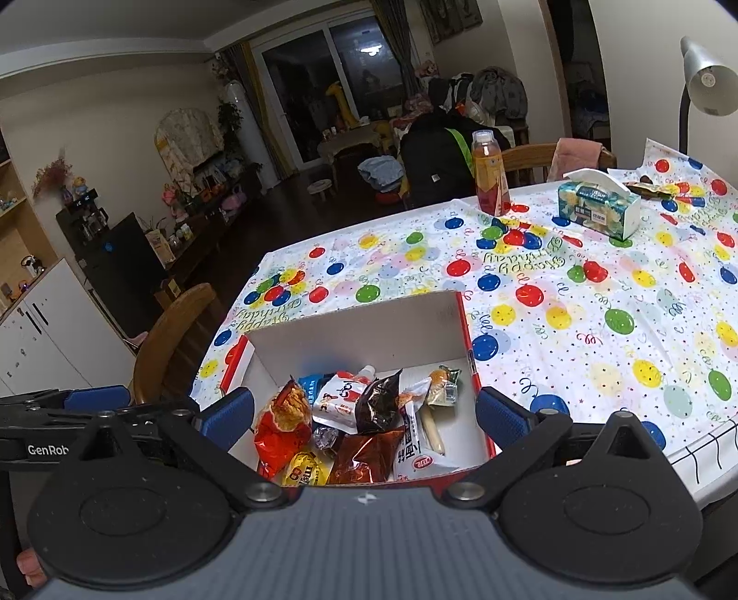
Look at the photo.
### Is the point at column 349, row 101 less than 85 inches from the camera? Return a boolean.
False

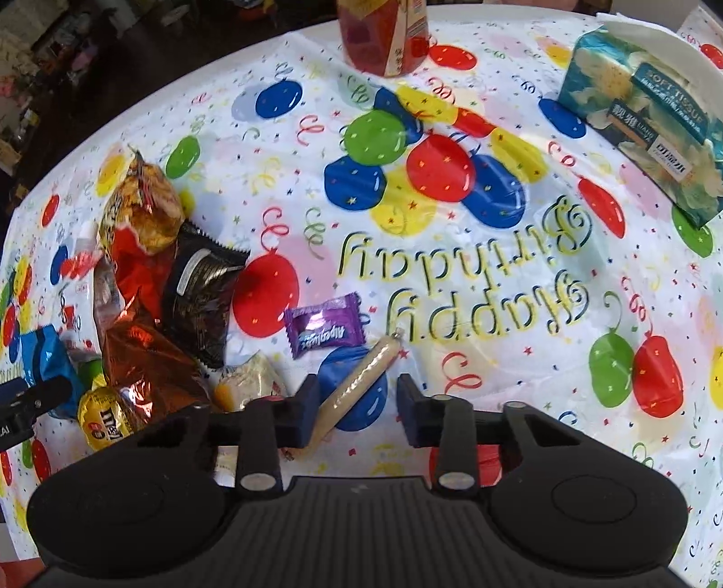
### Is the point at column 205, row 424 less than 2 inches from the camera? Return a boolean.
False

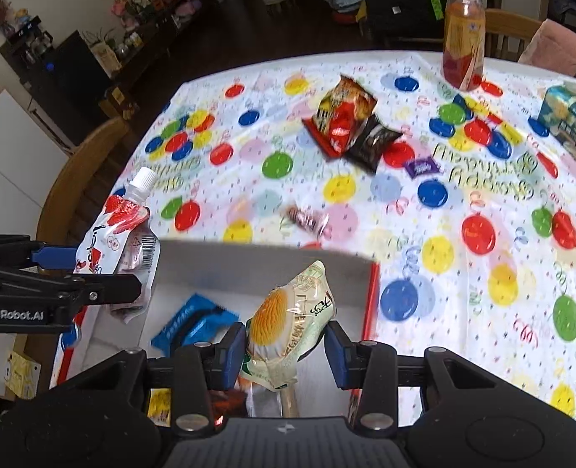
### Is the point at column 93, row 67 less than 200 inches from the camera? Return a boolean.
True

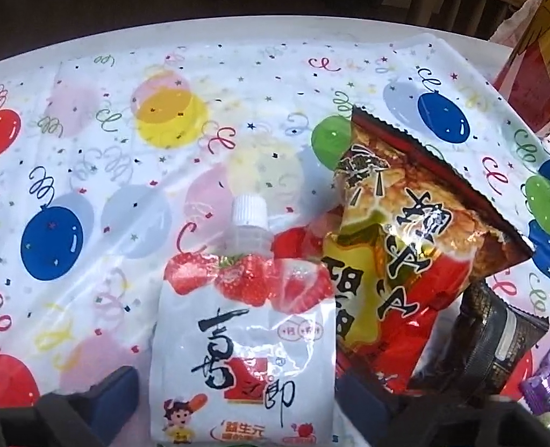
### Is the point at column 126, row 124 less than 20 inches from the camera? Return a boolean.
True

